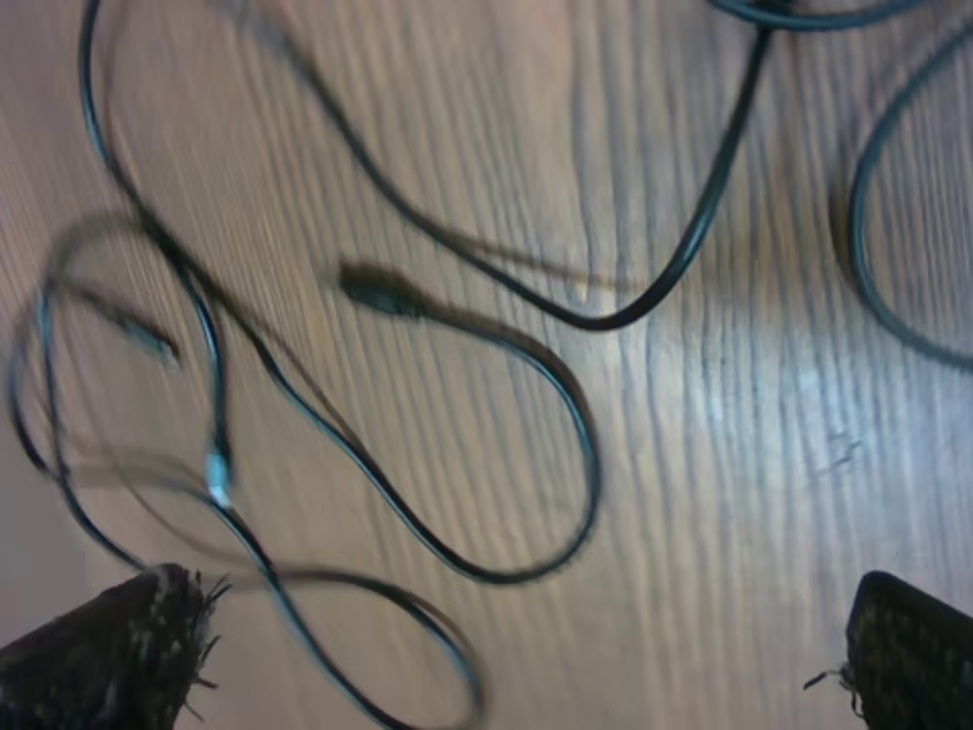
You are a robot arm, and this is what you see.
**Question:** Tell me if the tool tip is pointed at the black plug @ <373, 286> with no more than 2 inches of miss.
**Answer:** no

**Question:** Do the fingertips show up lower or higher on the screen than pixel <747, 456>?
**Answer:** lower

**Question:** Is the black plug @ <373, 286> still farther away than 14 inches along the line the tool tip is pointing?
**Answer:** no

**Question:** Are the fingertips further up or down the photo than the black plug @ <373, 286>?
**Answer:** down

